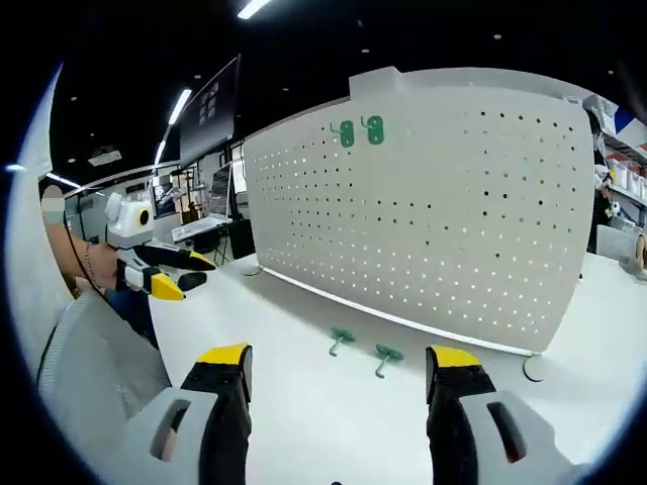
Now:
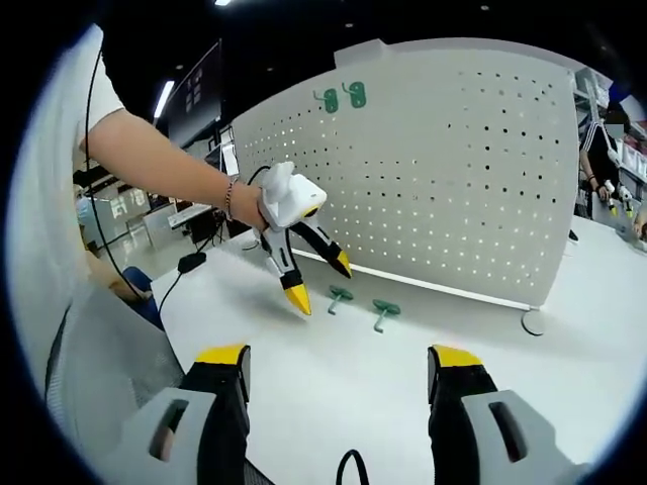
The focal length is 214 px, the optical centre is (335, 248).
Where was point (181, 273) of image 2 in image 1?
[180, 291]
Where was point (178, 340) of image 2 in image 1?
[172, 362]
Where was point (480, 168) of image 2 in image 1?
[495, 216]
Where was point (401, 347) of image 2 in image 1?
[401, 393]
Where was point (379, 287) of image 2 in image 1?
[383, 332]
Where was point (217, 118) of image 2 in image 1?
[230, 136]
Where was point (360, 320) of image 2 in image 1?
[361, 364]
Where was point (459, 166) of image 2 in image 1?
[474, 213]
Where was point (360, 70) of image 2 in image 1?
[377, 103]
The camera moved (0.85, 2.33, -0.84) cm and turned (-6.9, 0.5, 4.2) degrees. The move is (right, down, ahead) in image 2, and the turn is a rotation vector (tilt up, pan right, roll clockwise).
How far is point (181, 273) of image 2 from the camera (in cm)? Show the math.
Match in image 1: (180, 291)
Lens distortion: too large to triangulate
Depth ≈ 48.8 cm
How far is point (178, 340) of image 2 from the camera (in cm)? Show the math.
Match in image 1: (172, 362)
Lens distortion: too large to triangulate
Depth ≈ 27.0 cm
